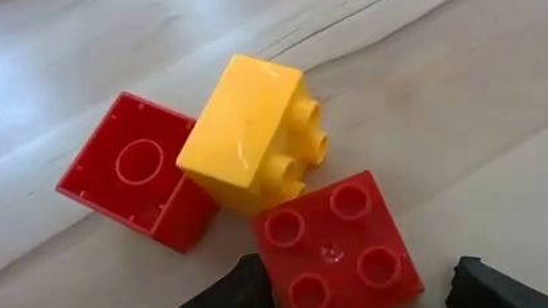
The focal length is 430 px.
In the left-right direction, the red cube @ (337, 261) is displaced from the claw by 0.7 centimeters to the left.
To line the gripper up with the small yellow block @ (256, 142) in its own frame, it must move 3.6 centimeters up.
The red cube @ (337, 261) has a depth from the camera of 9.4 centimeters.
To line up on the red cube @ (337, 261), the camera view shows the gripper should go up.
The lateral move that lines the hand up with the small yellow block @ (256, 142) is 2.5 centimeters to the left.
